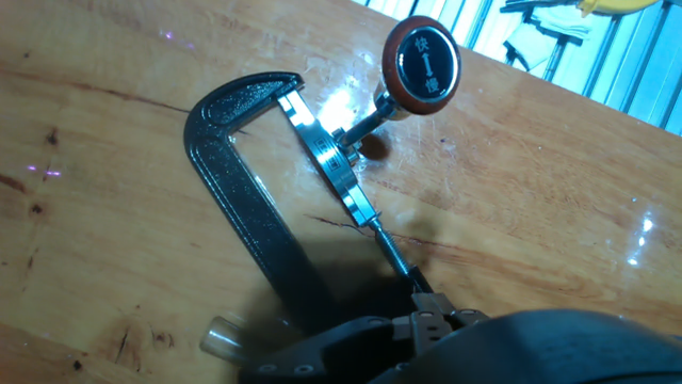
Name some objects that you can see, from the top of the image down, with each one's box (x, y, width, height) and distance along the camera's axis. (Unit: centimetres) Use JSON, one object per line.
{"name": "white cloth", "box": [532, 5, 62, 34], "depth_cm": 49.8}
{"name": "amber cylindrical handle", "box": [381, 16, 79, 99], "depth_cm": 24.3}
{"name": "black metal C-clamp", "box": [184, 16, 276, 318], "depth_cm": 24.3}
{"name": "white cloth", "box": [506, 23, 49, 47], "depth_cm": 50.3}
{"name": "silver metal knob lever", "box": [278, 91, 153, 200], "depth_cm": 42.2}

